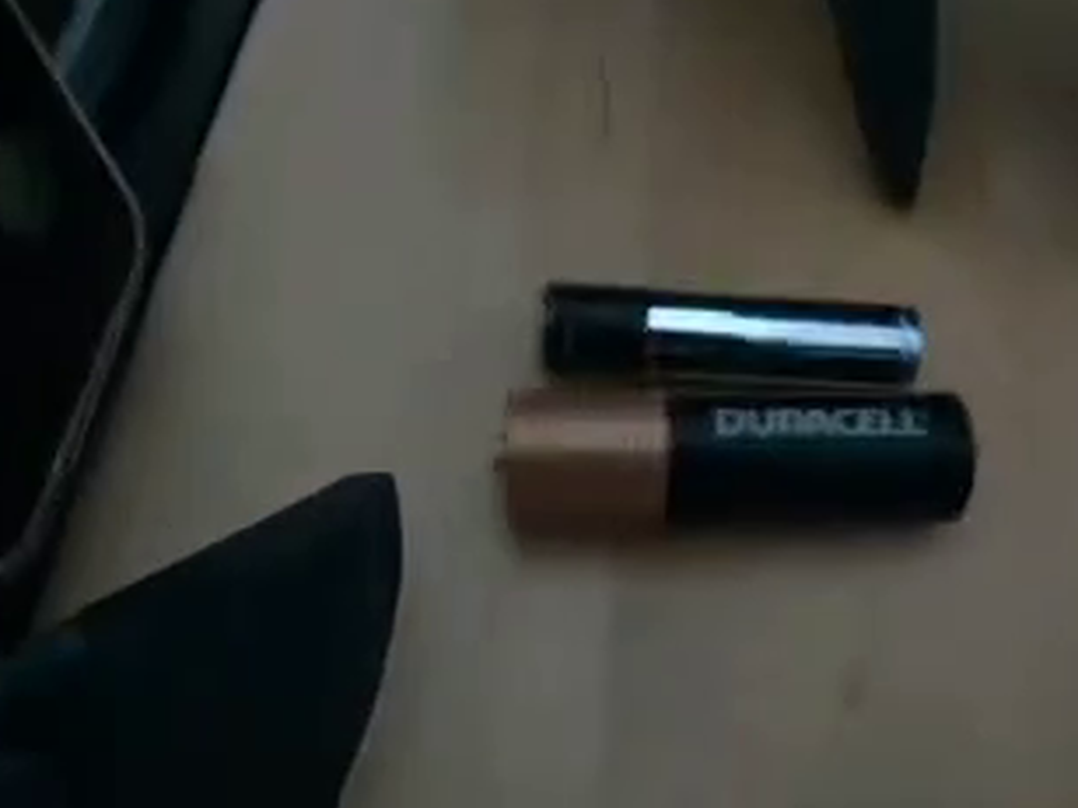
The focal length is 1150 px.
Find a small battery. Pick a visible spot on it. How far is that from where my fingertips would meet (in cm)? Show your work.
Where the fingertips would meet: at (797, 518), depth ≈ 10.9 cm
Small battery: at (624, 334), depth ≈ 12.7 cm
Forward = object depth - fingertip depth = 12.7 - 10.9 = 1.8 cm
Right of the fingertips ≈ -1.7 cm
Down from the fingertips ≈ -1.7 cm
Distance = sqrt(forward^2 + right^2 + down^2) = sqrt(1.8^2 + (-1.7)^2 + (-1.7)^2) = 3.0 cm
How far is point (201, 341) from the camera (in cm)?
13.3
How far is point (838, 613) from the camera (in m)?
0.121
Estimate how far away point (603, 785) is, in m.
0.109
